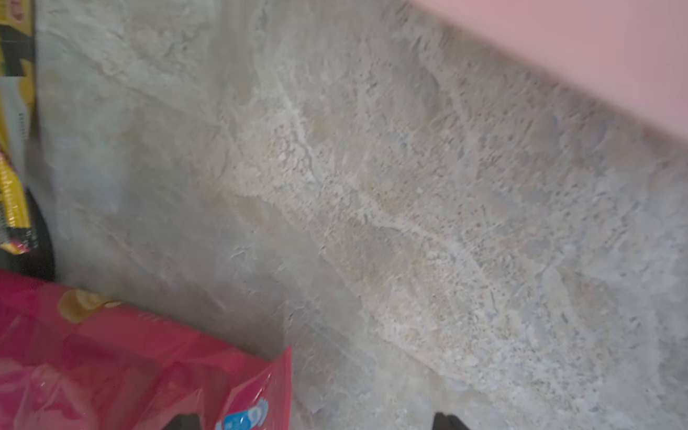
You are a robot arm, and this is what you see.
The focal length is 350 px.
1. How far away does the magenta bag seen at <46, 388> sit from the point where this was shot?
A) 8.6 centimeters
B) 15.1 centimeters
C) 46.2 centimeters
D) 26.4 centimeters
B)
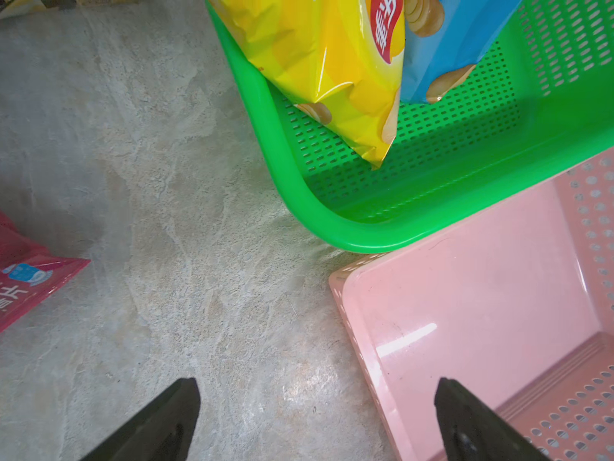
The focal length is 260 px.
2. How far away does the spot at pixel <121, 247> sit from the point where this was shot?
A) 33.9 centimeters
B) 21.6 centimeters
B)
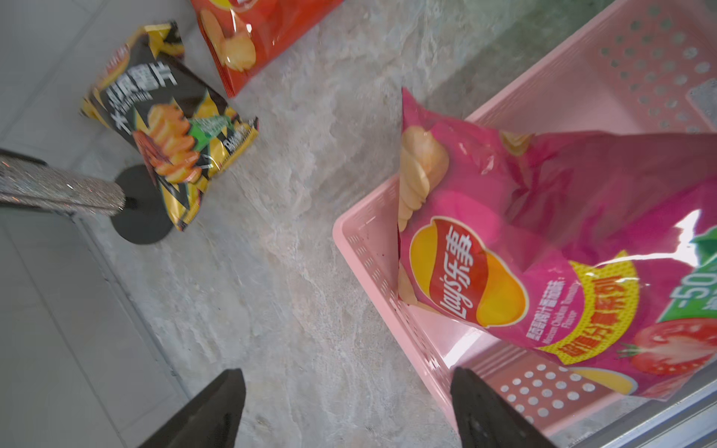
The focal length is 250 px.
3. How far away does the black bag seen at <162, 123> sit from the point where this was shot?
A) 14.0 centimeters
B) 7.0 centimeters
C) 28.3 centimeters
C)
